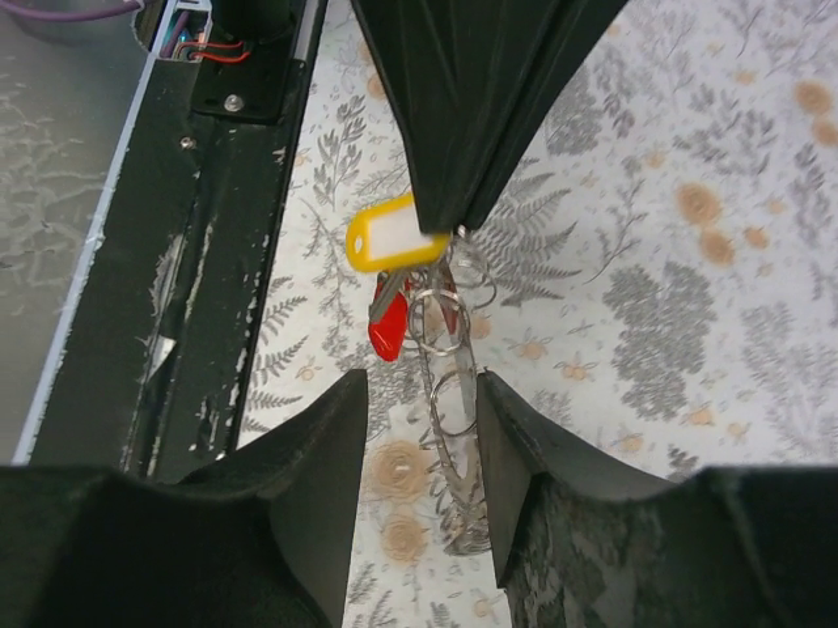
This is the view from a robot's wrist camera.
<question>Along the gripper's forward direction, how far do the fingertips have left to the yellow key tag seen at column 385, row 241 (mm)? Digits only.</question>
<answer>44</answer>
<question>How far away from the fingertips is the silver key seen at column 394, row 284 (mm)? Digits only.</question>
<answer>40</answer>
<question>left or right of the jaws: the yellow key tag seen at column 385, row 241</question>
<answer>left</answer>
